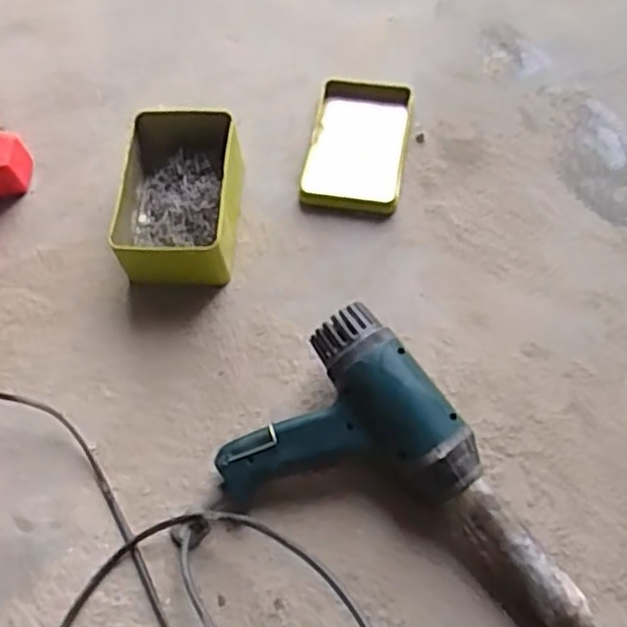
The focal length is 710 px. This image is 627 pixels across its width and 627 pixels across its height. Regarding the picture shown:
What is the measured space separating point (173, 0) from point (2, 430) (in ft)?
1.538

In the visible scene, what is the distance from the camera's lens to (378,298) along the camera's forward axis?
59.3 centimetres

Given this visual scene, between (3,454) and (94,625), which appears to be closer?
(94,625)

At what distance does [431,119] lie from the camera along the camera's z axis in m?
0.678

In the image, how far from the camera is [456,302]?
0.588 m

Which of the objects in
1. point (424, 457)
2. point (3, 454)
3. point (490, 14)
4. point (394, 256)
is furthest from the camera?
point (490, 14)

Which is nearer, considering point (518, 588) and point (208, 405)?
point (518, 588)

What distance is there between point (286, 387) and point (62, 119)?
0.361 m

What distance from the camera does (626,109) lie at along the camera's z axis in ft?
2.204

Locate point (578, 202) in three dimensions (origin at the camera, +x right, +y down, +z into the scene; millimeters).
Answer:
(234, -98, 627)

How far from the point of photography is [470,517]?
476 mm

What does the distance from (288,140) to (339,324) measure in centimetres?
23.5

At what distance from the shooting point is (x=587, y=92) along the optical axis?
680mm

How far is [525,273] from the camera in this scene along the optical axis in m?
0.597

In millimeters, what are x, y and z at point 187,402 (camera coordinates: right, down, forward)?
(-100, 71, 564)

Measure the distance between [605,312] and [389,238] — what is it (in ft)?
0.615

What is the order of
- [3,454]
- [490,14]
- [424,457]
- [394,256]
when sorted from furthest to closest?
[490,14]
[394,256]
[3,454]
[424,457]

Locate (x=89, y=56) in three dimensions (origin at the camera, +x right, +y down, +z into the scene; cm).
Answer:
(-22.6, -26.0, 71.7)

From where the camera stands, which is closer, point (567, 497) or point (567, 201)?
point (567, 497)

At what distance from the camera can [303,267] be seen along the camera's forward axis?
610 mm

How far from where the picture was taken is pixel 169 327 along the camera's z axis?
0.593 m

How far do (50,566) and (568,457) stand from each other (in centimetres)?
38.6

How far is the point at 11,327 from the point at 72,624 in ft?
0.814
